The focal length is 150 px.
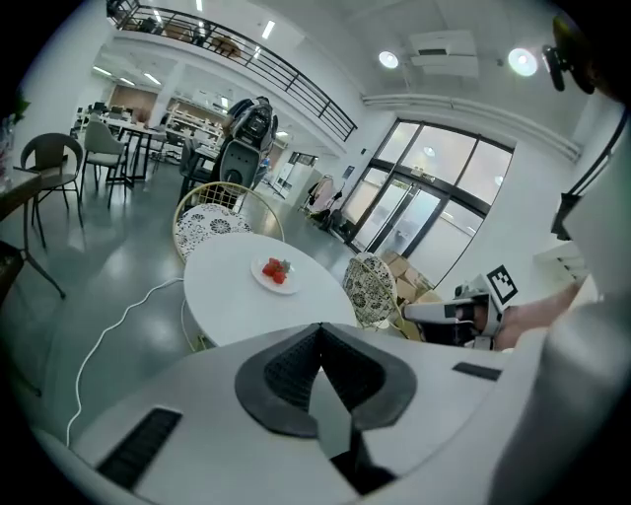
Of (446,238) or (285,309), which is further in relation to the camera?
(446,238)

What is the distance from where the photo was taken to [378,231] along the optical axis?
389.9cm

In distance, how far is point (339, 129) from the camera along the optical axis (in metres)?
4.205

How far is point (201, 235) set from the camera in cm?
55.3

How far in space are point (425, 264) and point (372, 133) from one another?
14.689ft

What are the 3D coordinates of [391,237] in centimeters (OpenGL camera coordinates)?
(192.9, 38.6, -362.1)

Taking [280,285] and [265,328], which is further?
[280,285]

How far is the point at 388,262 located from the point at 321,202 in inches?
110.04

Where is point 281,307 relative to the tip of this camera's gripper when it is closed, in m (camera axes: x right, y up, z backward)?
(-0.091, -0.075, -0.219)

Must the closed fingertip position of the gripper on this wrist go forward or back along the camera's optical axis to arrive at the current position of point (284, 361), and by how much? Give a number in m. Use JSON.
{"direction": "back", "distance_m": 0.041}

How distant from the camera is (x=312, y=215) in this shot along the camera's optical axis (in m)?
4.514

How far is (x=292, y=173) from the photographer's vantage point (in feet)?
16.648

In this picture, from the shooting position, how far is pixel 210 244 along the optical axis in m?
0.352

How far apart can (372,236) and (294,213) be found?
233.1 centimetres

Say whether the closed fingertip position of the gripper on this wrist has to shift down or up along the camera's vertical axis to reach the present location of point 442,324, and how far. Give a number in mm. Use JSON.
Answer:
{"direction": "down", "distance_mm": 53}

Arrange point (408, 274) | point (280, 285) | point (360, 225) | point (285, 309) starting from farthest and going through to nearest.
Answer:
point (360, 225) > point (408, 274) > point (280, 285) > point (285, 309)

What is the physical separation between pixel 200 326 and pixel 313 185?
529.3cm

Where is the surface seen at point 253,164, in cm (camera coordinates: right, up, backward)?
(-50.9, 70.7, -104.6)

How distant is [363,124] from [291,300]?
629.7cm

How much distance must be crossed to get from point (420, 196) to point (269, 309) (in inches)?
168.04

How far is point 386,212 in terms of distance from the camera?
3.798m

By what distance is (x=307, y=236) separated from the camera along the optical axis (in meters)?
3.361

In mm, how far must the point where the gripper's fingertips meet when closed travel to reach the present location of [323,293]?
373

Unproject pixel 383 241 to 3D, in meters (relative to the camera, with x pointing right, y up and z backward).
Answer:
(1.744, 0.291, -3.770)

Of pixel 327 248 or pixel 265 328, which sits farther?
pixel 327 248

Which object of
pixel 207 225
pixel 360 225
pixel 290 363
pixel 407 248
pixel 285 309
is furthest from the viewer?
pixel 360 225

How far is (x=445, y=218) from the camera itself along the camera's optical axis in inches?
109.20
